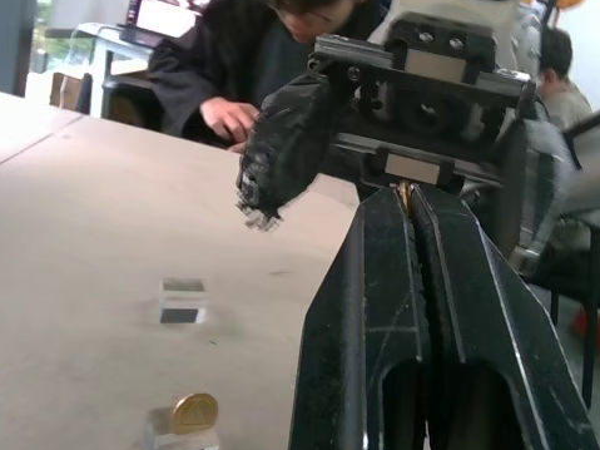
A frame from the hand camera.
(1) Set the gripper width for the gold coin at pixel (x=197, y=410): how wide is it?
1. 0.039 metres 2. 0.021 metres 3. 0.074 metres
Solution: 2.
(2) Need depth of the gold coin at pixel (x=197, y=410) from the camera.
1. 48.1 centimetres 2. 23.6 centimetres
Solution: 2.
